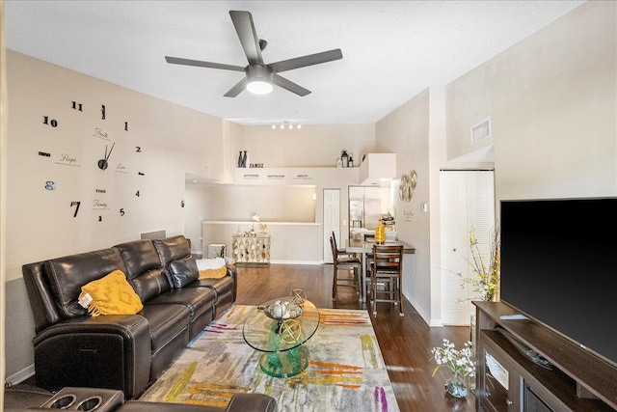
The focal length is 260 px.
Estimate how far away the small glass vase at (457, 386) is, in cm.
216.8
